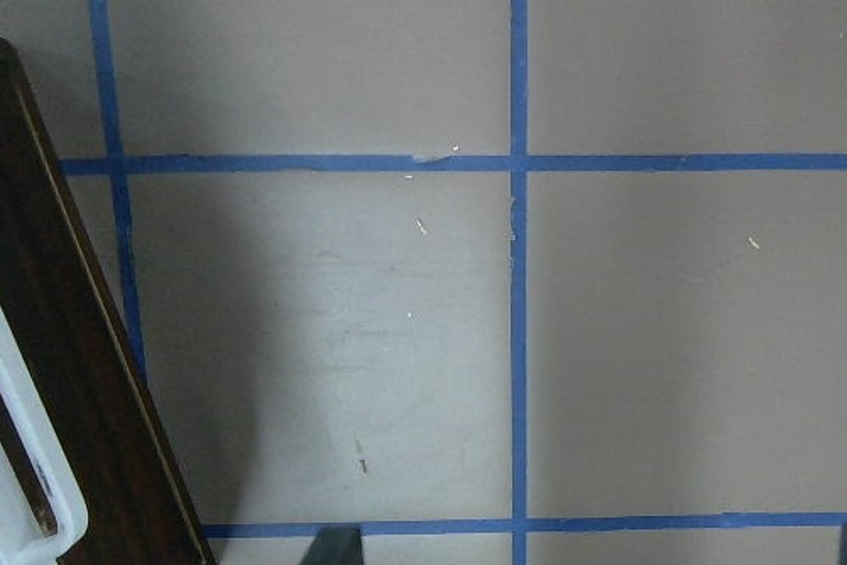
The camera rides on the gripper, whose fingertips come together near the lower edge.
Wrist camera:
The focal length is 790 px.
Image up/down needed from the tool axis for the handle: down
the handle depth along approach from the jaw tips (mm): 163
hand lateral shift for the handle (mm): left by 239
